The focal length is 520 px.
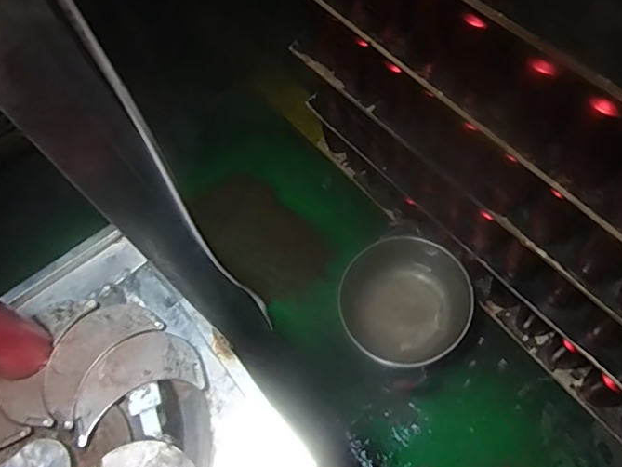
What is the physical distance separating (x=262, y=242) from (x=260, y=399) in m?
0.97

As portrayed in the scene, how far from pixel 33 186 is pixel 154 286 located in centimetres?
110.5

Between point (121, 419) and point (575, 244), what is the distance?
0.76 meters

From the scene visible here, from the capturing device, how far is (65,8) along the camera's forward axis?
0.31 metres

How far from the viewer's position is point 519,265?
3.924ft

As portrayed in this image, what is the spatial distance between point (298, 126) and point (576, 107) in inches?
47.13

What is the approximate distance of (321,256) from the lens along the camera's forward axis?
63.84 inches

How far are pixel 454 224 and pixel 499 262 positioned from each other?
0.474 feet

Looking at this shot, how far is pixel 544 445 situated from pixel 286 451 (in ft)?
3.19

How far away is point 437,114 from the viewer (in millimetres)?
1028

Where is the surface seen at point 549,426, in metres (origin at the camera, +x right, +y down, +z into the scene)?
(0.642, 0.517, 1.370)

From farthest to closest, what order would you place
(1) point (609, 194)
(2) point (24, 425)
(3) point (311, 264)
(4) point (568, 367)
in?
1. (3) point (311, 264)
2. (4) point (568, 367)
3. (2) point (24, 425)
4. (1) point (609, 194)

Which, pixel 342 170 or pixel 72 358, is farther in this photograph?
pixel 342 170

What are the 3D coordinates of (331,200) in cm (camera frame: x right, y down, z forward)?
(7.1, -11.1, 168.8)

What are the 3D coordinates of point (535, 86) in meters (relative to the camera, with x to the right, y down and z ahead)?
(0.326, -0.213, 0.704)

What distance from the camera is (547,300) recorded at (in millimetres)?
1125

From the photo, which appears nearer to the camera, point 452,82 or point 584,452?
point 452,82

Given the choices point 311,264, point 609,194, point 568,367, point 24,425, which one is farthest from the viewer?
point 311,264

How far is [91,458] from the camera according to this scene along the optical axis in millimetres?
747

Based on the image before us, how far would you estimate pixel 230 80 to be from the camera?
5.722 ft

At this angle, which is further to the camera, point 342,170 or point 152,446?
point 342,170

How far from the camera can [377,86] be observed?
3.643 feet

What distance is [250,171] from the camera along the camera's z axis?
176.1cm
